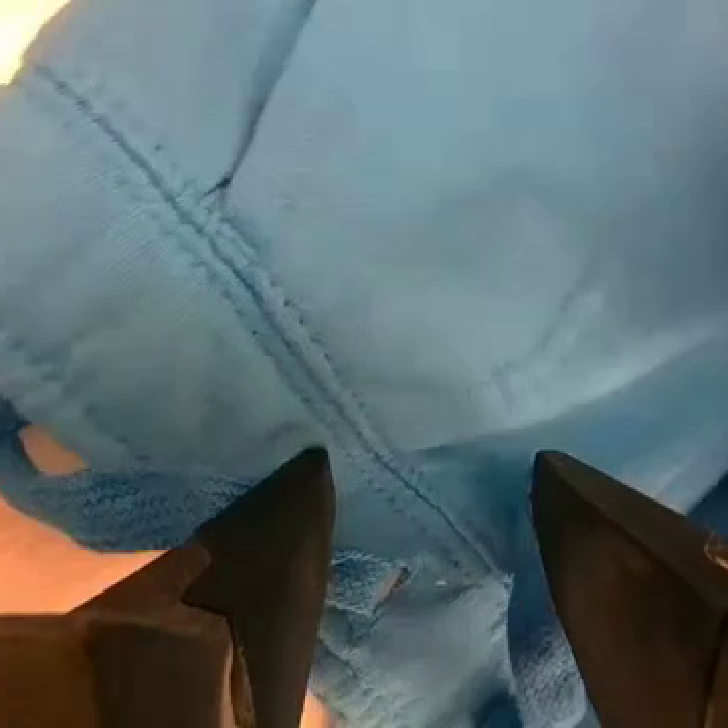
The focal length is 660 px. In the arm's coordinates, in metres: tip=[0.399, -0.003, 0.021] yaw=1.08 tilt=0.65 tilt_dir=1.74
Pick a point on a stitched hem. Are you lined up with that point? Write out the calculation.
Stitched hem: at (322, 435)
Going straight down, the gripper lands at: (420, 483)
Error right in the image ≈ -0.017 m
Error up in the image ≈ 0.009 m
Image right, in the arm's axes = (cos(yaw), sin(yaw)) = (cos(1.08), sin(1.08)) = (0.471, 0.882)
Image up, in the arm's axes = (-sin(yaw), cos(yaw)) = (-0.882, 0.471)
Move = error right · image right + error up · image up = -0.017 · (0.471, 0.882) + 0.009 · (-0.882, 0.471) = (-0.016, -0.011) m
New position = tip + move = (0.399, -0.003) + (-0.016, -0.011) = (0.383, -0.014) m
Length of the move = √((-0.016)² + (-0.011)²) = 0.019 m
Lined up (within 0.02 m)? 0.019 < 0.02, so yes
